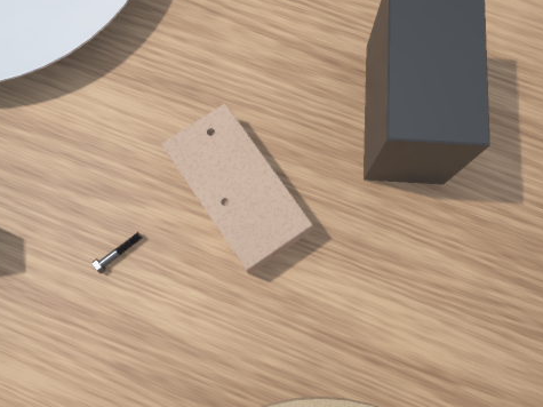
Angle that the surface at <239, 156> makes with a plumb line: 90°
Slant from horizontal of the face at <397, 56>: 0°
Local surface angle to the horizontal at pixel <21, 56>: 23°
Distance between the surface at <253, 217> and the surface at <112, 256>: 81 mm
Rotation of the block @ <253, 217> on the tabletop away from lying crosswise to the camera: 56°
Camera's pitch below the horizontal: 77°
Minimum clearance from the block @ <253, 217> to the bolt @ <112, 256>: 37 mm
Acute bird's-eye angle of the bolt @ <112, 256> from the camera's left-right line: 39°
